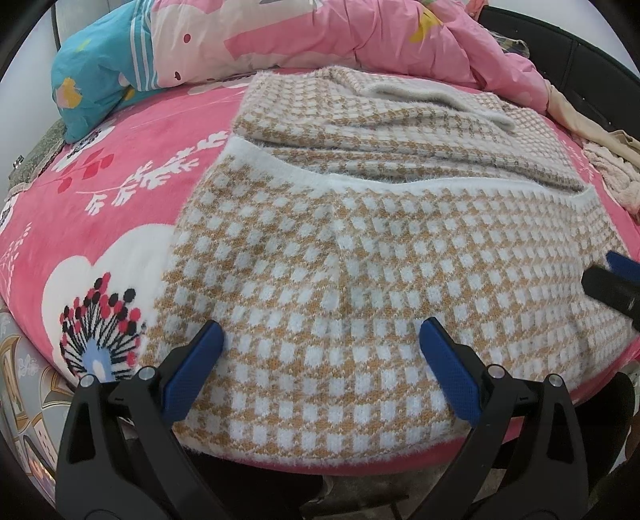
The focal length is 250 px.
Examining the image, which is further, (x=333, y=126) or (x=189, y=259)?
(x=333, y=126)

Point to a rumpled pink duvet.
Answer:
[320,36]

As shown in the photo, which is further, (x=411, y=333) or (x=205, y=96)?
(x=205, y=96)

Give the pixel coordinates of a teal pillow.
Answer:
(95, 67)

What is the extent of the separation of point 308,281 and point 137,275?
121 millimetres

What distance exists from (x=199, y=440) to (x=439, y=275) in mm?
137

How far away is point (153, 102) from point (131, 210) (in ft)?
1.468

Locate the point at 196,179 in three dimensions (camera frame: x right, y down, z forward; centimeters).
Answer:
(-10.8, -6.5, 18.5)

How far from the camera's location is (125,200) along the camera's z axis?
17.6 cm

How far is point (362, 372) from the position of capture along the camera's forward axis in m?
0.097

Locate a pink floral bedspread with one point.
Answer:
[100,199]

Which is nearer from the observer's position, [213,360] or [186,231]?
[213,360]

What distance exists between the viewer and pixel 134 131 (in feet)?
0.928

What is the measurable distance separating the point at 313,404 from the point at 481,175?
0.601 feet

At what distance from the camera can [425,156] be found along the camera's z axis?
157 millimetres

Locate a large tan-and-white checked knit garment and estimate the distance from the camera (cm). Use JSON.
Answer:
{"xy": [360, 248], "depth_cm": 12.0}

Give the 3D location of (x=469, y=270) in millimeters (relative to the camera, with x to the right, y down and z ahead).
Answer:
(76, 8, 109)

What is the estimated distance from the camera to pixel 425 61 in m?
0.345

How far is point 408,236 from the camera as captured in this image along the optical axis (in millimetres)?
125

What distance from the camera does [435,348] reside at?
0.287 feet

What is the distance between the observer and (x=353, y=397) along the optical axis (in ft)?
0.301
